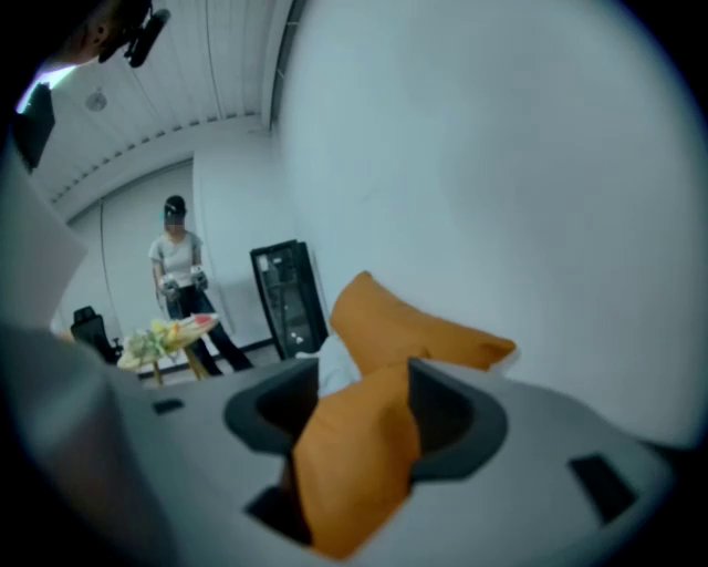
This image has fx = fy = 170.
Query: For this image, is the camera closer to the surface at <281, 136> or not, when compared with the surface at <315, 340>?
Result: No.
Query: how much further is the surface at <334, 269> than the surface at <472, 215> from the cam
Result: 58.5 cm.
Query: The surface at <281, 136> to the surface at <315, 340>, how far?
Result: 210.0 cm.
